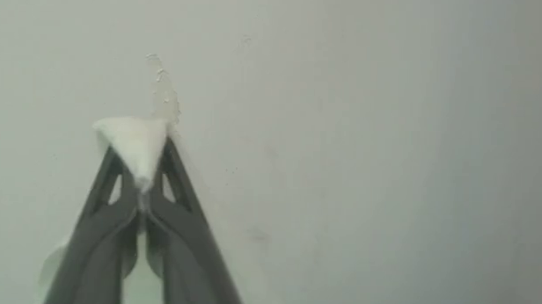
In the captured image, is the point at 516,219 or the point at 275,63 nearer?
the point at 275,63

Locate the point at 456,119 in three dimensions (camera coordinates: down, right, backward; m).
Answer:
(-0.032, 0.165, -0.451)

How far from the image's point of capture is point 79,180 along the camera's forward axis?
0.27m

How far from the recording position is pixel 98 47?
11.94 inches

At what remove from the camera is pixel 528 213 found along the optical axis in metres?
0.47

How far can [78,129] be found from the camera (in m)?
0.28

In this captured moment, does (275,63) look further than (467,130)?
No

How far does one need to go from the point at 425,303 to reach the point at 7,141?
0.35m

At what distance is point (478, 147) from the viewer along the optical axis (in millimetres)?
458

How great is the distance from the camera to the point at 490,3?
56.2 centimetres

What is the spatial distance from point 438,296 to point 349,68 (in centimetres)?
20.1

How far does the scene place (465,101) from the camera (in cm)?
47.5

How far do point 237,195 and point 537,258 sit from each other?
30.2cm

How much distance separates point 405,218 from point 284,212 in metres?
0.11

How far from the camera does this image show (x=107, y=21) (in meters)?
0.29

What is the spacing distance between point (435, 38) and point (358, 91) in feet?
0.44

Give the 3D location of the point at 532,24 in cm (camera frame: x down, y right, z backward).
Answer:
(-16.2, 32.0, -60.9)

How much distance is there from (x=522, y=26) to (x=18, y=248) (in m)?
0.61

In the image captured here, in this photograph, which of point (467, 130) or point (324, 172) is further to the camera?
point (467, 130)

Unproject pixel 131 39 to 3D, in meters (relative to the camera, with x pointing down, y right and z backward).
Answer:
(-0.084, -0.105, -0.313)

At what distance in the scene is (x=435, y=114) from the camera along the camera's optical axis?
0.43m
